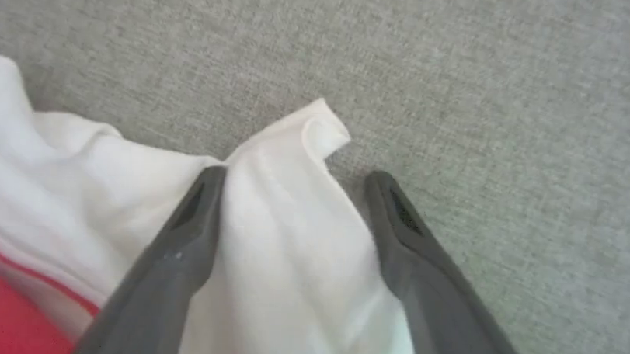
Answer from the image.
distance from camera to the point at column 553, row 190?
Approx. 10.6cm.

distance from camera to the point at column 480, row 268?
Approx. 10.7cm.

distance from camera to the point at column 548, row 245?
Approx. 10.6cm.

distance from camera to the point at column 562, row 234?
Approx. 10.6cm.

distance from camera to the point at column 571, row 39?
Approx. 10.4cm.

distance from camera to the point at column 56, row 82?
Approx. 10.4cm.

